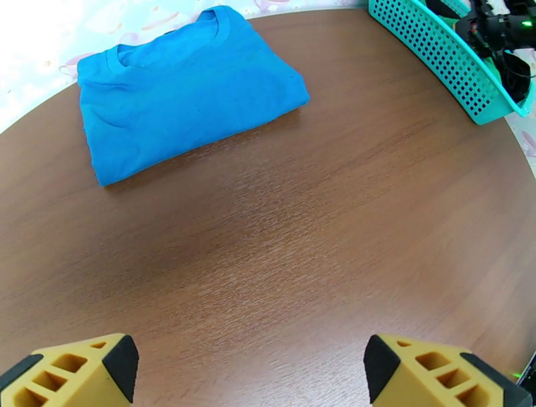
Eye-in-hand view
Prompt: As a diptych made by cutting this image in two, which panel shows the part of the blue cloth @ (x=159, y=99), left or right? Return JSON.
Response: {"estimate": "left"}

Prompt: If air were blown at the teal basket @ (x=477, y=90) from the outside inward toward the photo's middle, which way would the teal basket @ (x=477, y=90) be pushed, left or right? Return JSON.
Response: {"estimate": "left"}

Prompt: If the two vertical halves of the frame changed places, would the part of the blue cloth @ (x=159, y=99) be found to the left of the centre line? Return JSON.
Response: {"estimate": "no"}

